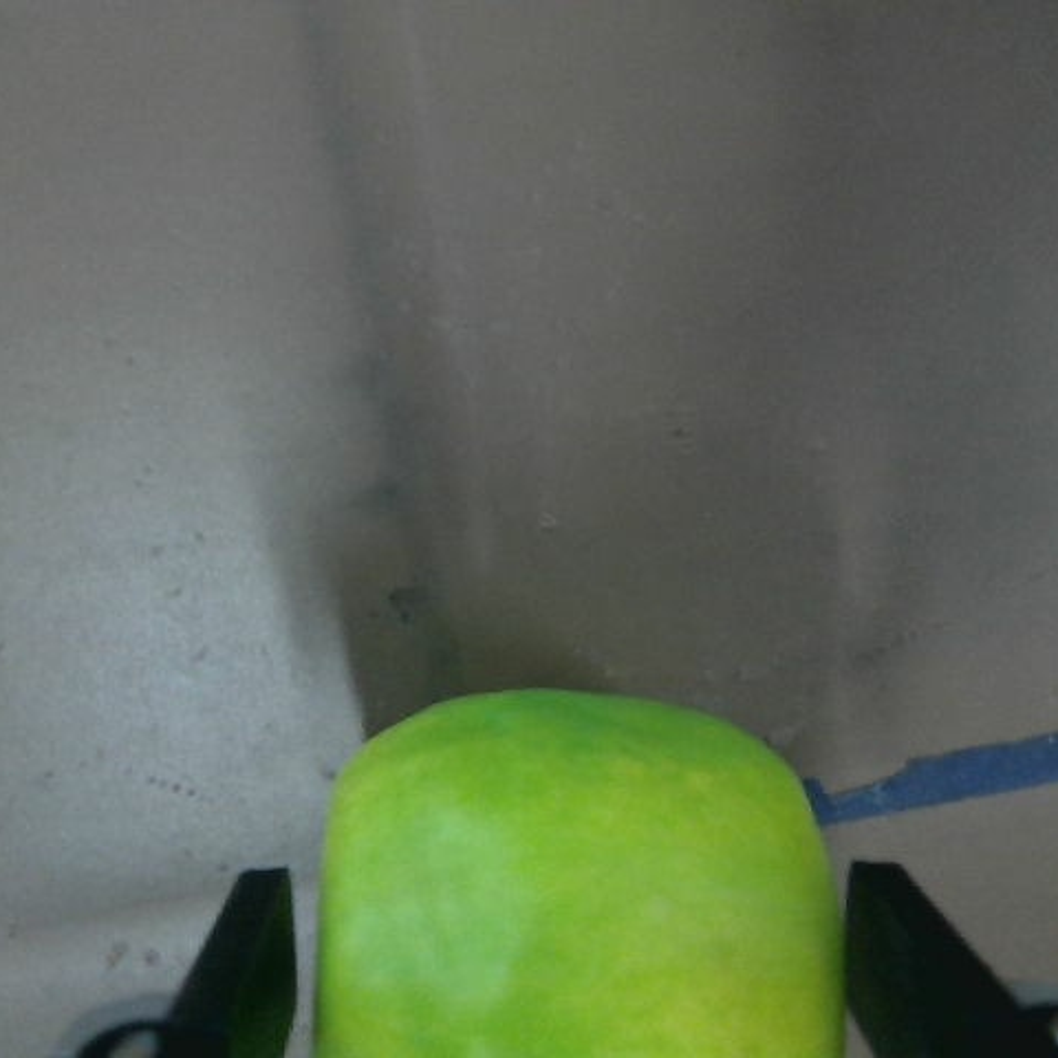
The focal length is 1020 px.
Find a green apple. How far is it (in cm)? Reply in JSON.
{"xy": [569, 876], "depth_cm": 11.9}
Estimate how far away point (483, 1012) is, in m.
0.113
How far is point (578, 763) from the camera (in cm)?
13.0
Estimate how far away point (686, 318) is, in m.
0.162
